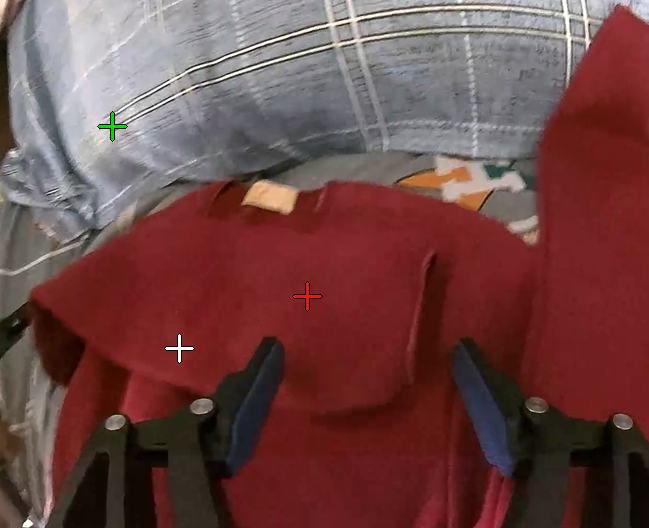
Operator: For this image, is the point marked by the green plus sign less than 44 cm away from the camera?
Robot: yes
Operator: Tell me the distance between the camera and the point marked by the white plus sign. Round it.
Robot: It's 14 cm away.
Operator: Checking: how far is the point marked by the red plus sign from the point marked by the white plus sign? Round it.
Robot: Around 7 cm, point to point.
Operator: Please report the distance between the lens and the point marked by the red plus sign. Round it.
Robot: Close to 13 cm.
